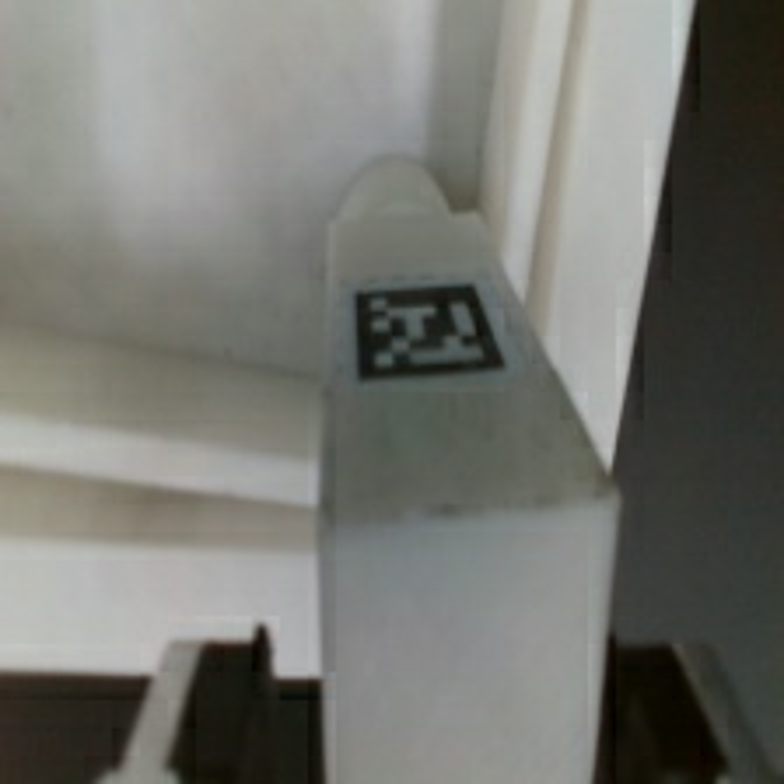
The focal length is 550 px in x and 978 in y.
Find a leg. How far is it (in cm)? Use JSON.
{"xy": [456, 491], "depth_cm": 5.6}
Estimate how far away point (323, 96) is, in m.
0.128
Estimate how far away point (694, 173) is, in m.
0.146
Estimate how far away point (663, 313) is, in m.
0.154
